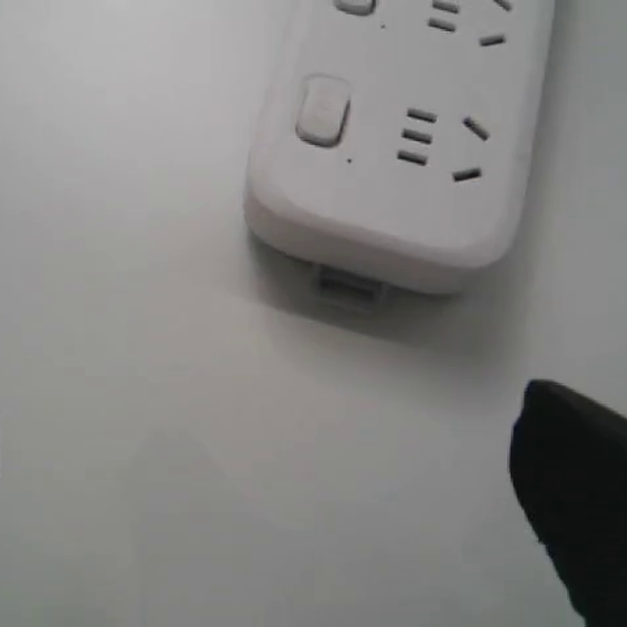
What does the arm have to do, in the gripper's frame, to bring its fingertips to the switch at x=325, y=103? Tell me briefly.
Approximately 17 millimeters right, 58 millimeters up and 66 millimeters forward.
